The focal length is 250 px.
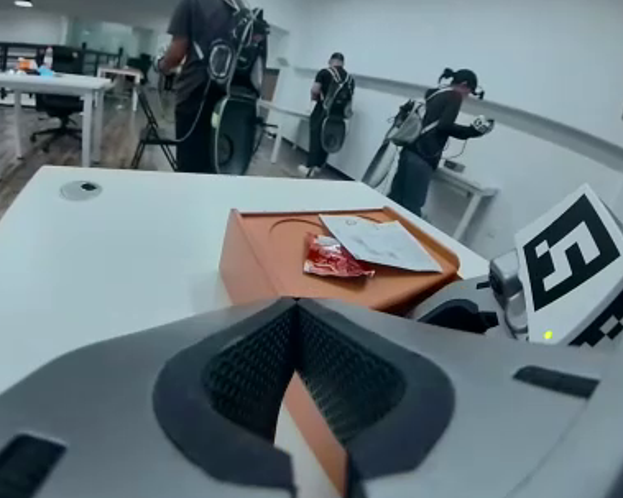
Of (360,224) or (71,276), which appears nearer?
(71,276)

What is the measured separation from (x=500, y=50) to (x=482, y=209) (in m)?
1.494

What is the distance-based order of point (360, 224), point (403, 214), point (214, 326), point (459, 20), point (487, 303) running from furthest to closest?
point (459, 20)
point (403, 214)
point (360, 224)
point (487, 303)
point (214, 326)

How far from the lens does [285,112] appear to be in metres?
2.879

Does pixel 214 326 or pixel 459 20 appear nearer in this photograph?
pixel 214 326

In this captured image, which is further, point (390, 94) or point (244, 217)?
point (390, 94)

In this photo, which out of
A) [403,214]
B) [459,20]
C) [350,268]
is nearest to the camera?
[350,268]

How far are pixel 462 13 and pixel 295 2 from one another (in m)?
2.972

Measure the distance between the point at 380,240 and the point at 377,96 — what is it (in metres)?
3.096

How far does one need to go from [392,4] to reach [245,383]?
12.040 ft

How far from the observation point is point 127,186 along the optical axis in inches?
13.04

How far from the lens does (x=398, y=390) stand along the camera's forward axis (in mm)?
63

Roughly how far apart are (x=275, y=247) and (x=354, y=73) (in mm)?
3489

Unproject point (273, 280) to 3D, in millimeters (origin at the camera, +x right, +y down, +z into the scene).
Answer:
(-26, 22, 176)

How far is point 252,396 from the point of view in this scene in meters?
0.085

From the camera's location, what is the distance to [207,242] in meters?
0.304

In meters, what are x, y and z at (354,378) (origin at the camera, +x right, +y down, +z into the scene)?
(0.014, 0.043, 0.083)

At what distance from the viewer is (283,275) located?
19.9 centimetres

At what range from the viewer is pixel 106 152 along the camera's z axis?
185.5 centimetres

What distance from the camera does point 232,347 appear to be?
0.241 feet

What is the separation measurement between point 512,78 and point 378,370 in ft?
8.765

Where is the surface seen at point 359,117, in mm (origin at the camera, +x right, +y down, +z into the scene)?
(660, -1697, 2930)

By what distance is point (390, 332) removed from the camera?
8.2cm
